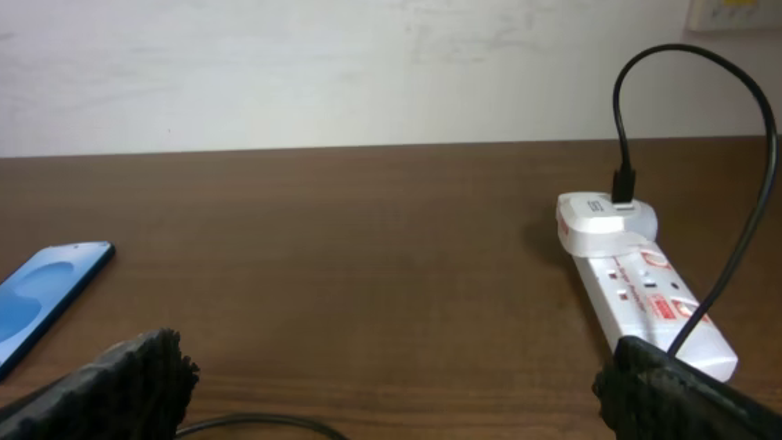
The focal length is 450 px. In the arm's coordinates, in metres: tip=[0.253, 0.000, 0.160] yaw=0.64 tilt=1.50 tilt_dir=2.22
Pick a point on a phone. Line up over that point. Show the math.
Phone: pixel (4, 324)
Going straight down, the gripper lands: below the picture
Gap right in the picture ≈ -0.317 m
Gap up in the picture ≈ 0.182 m
Picture right, in the arm's axes = (cos(yaw), sin(yaw)) = (cos(0.64), sin(0.64)) = (0.802, 0.597)
Picture up, in the arm's axes = (-sin(yaw), cos(yaw)) = (-0.597, 0.802)
Move = gap right * picture right + gap up * picture up = -0.317 * (0.802, 0.597) + 0.182 * (-0.597, 0.802) = (-0.363, -0.043) m
Goal = tip + move = (0.253, 0.000) + (-0.363, -0.043) = (-0.110, -0.043) m
Distance to move = sqrt((-0.363)^2 + (-0.043)^2) = 0.366 m
Already lined up (within 0.02 m)? 0.366 >= 0.02, so no
